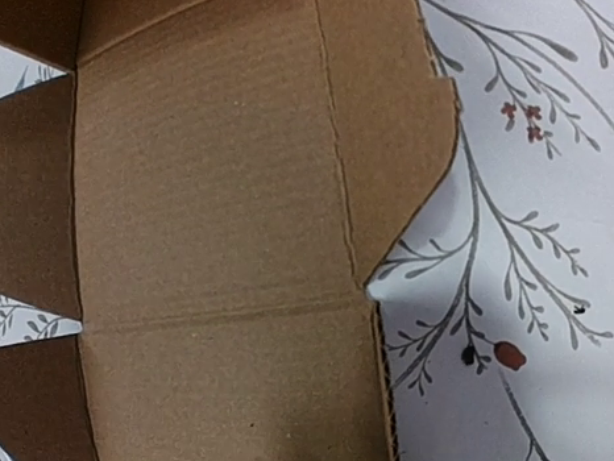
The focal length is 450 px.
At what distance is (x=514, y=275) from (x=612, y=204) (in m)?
0.030

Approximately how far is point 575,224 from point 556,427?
0.049m

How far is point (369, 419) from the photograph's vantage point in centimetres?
10.4

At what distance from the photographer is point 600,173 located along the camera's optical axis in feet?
0.297

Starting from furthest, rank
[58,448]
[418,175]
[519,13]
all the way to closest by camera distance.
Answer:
[58,448], [519,13], [418,175]

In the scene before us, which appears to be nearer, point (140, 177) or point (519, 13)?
point (519, 13)

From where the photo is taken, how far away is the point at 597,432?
8.4 centimetres

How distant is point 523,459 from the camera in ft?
0.295

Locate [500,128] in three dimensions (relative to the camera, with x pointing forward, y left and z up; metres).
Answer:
(0.100, -0.046, 0.025)

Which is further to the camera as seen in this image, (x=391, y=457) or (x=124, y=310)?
(x=124, y=310)

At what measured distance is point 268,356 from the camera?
11.5cm

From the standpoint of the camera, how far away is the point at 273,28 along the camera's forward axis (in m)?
0.124

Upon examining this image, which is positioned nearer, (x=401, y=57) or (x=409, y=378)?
(x=401, y=57)

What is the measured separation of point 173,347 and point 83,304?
4.2cm

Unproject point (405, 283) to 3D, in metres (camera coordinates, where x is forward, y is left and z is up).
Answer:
(0.105, -0.023, -0.013)

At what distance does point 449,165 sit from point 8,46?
151mm

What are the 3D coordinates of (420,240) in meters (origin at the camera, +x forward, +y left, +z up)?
(0.105, -0.027, -0.002)

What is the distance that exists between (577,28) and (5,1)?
180 millimetres

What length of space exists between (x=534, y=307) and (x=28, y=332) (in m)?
0.178

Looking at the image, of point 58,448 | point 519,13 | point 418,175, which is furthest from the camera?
point 58,448

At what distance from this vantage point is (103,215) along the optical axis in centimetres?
14.1

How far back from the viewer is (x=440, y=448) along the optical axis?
0.320 feet

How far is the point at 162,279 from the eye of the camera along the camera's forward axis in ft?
0.425
